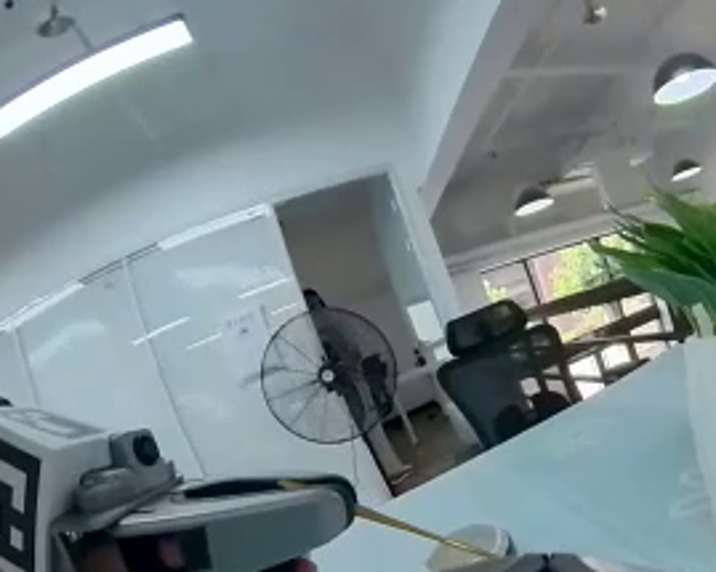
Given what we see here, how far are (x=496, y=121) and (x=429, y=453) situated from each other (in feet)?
12.351

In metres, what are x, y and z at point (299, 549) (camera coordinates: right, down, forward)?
(-0.035, 0.114, 0.168)

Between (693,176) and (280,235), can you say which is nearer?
(280,235)

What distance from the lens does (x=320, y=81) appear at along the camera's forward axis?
3207mm

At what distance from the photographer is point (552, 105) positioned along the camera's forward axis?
4.427 meters

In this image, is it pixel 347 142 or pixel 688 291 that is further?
pixel 347 142

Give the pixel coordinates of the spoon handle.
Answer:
(395,522)

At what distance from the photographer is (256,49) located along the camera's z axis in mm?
3022

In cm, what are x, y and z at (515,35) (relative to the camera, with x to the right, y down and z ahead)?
(56.5, -109.6, 153.9)

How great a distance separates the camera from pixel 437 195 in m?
3.352

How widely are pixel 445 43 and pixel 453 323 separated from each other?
4.820 feet

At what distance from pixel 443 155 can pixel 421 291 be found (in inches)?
43.64

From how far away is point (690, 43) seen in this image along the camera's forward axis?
323.9 cm

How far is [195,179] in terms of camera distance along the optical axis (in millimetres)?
3144

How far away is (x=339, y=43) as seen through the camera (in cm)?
320.2

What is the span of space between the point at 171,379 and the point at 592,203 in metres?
5.183

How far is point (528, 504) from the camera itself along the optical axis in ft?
1.560

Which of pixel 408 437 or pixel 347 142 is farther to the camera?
pixel 408 437
